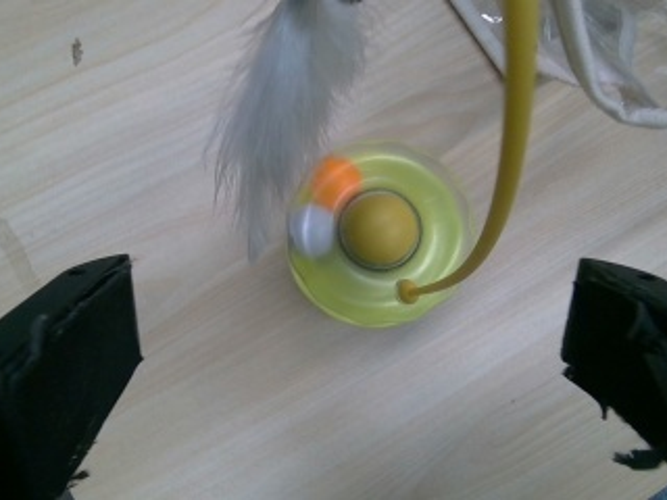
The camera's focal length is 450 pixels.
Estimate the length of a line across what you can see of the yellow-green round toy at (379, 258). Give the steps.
Real size: about 9.2 cm
Edge pixels: (379, 142), (379, 326)
Size in the image = 326 - 142 = 184 px
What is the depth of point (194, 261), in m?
0.25
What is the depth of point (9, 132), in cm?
25.3
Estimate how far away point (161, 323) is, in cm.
24.8
